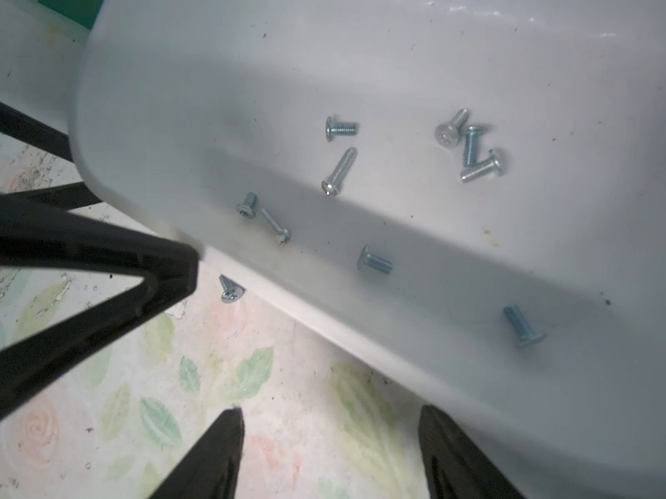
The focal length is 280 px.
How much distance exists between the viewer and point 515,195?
0.129 meters

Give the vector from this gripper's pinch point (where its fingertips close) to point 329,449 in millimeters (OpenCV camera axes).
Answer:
(2, 39, 42)

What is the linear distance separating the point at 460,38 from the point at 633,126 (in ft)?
0.267

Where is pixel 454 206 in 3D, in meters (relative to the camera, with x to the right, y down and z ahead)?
(0.056, -0.018, 0.135)

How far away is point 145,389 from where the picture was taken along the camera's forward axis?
16.7 cm

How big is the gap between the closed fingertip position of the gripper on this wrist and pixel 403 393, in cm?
5.3

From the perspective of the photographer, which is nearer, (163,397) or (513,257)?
(513,257)

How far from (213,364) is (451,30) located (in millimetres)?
209

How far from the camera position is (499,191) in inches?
5.17

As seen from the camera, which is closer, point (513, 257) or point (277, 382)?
point (513, 257)

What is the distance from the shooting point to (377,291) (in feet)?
0.440

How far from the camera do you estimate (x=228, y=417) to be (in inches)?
3.32

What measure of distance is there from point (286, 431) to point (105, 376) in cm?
13.0

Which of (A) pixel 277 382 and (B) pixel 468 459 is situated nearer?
(B) pixel 468 459

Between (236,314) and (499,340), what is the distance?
13.2cm

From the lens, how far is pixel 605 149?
0.124m

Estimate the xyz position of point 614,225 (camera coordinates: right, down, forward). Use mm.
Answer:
(114, -9, 119)

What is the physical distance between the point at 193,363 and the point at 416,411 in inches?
4.94

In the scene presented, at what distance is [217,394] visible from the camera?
155 millimetres

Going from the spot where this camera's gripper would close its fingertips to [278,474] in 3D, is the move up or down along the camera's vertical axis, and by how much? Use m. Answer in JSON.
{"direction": "down", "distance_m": 0.055}

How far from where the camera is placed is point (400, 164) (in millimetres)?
143

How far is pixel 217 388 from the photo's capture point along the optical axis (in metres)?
0.155

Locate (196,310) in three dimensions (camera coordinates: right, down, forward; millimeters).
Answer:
(-83, 35, 166)

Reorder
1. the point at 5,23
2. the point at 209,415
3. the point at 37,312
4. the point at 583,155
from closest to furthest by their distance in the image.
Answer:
the point at 583,155, the point at 209,415, the point at 37,312, the point at 5,23

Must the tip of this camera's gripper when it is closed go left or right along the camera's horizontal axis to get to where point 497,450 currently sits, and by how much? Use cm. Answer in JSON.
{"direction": "right", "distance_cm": 7.2}

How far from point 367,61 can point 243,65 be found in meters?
0.072

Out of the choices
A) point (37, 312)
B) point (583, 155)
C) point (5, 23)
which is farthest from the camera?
point (5, 23)
